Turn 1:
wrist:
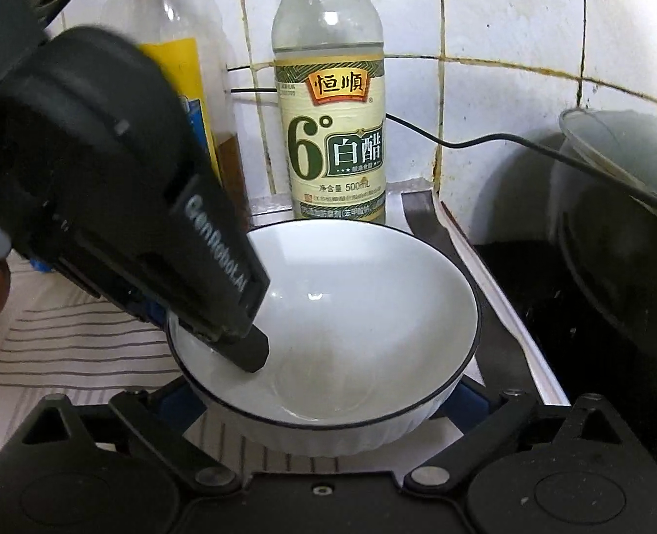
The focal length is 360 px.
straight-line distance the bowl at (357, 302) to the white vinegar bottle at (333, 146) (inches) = 4.8
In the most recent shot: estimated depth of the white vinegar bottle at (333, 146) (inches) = 9.5
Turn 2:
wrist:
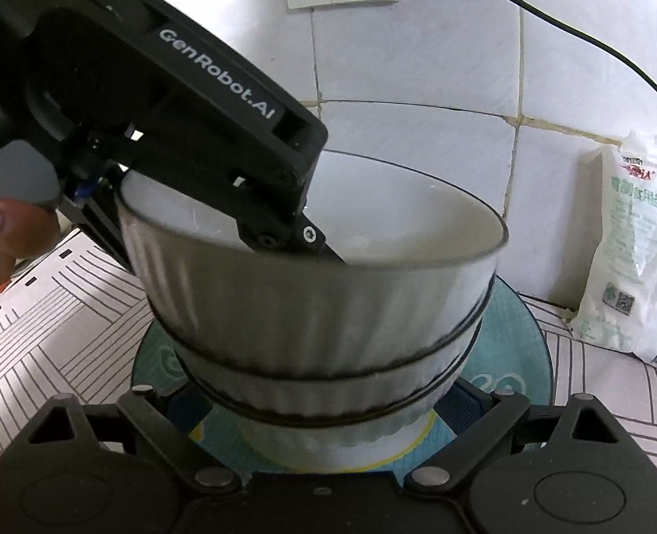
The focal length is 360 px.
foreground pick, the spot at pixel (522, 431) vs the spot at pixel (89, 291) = spot at pixel (522, 431)
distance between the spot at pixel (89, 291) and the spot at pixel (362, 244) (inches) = 10.4
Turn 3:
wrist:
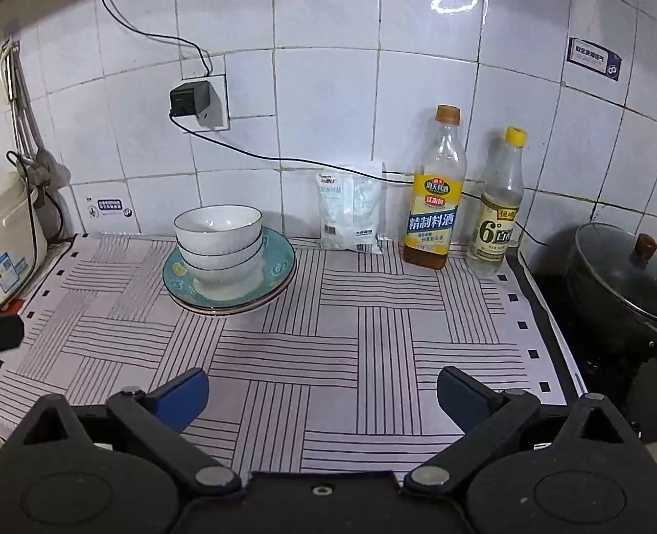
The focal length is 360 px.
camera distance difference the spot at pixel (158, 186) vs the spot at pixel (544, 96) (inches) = 5.6
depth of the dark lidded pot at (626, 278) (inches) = 20.9
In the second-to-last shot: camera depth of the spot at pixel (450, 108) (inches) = 9.7
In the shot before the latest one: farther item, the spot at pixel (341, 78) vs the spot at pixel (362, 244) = spot at pixel (341, 78)
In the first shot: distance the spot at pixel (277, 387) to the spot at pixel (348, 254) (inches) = 2.9
